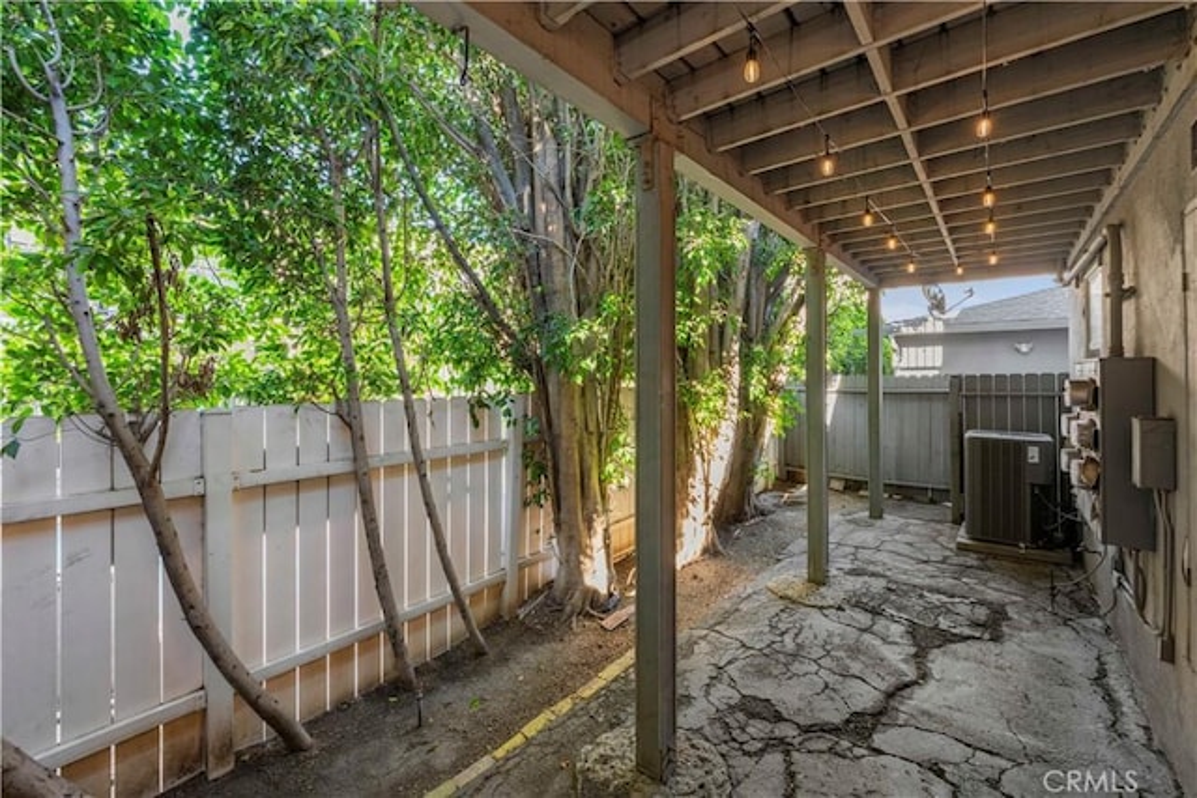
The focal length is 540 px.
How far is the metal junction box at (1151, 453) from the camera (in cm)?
216.0
